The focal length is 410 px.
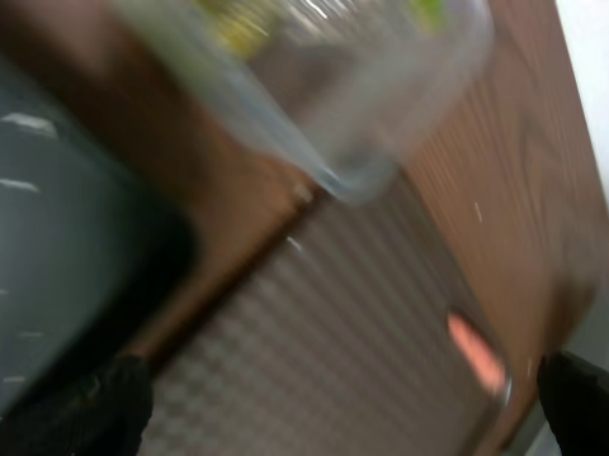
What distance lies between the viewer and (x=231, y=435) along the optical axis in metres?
0.306

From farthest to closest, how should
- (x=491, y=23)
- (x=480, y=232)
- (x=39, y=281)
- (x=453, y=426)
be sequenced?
(x=453, y=426) → (x=480, y=232) → (x=491, y=23) → (x=39, y=281)

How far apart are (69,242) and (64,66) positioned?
8.7 cm

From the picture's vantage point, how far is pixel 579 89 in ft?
1.497

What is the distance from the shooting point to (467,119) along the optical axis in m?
0.368

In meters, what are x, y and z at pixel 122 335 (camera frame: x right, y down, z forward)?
(-0.104, 0.062, 0.247)

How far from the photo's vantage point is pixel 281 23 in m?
0.253

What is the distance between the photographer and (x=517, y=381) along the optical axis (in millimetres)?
540

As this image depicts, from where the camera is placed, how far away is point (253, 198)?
27.5 cm

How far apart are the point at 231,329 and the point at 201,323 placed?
0.023 metres

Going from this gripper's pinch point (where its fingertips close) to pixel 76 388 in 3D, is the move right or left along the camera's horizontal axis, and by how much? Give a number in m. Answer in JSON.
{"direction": "left", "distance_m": 0.050}

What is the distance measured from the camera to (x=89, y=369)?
241 millimetres

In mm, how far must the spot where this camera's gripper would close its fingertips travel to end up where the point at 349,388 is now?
288

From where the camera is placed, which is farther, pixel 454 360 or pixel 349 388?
pixel 454 360

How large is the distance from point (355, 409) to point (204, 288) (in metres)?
0.197

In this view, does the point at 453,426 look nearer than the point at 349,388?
No

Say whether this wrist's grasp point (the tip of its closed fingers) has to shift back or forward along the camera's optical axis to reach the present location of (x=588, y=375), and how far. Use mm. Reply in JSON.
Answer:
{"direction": "back", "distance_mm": 22}

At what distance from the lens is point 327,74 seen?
0.276 m

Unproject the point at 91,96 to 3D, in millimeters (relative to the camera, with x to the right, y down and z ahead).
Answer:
(-106, -66, 216)

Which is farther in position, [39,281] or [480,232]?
[480,232]

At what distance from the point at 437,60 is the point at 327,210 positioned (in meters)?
0.132

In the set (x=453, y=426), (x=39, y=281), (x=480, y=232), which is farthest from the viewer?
(x=453, y=426)

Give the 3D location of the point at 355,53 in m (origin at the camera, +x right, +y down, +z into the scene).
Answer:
(0.036, -0.120, 0.282)

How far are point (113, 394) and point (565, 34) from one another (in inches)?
20.53

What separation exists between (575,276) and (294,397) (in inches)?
18.58

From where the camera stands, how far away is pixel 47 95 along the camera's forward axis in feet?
0.676

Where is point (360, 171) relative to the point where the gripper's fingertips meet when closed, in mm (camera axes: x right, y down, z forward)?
(19, -60, 96)
